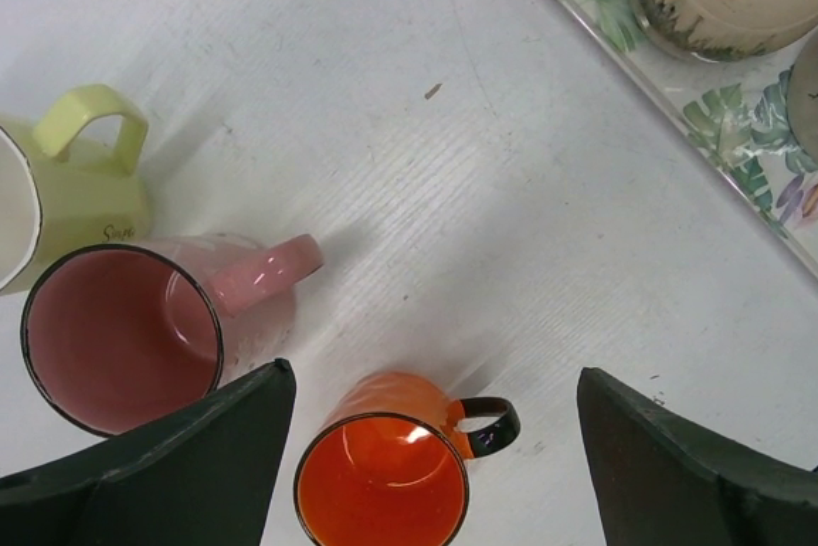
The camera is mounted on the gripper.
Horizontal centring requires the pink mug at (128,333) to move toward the right.
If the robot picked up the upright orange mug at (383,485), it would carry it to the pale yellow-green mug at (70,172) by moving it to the left in the frame.
